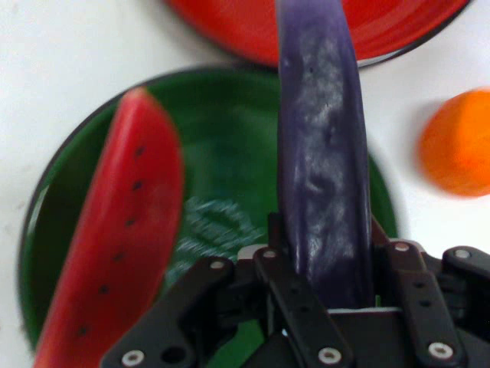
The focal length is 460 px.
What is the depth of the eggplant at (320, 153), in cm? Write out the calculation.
Actual span ≈ 3.2 cm
Opposite edges: (278, 155), (367, 151)
Span in the image = √((367 - 278)² + (155 - 151)²) = 89 px
Distance from the camera = focal length × actual span / span in the image = 460 × 3.2 / 89 = 16.5 cm
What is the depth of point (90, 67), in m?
0.317
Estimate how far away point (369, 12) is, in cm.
30.4
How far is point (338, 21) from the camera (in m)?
0.172
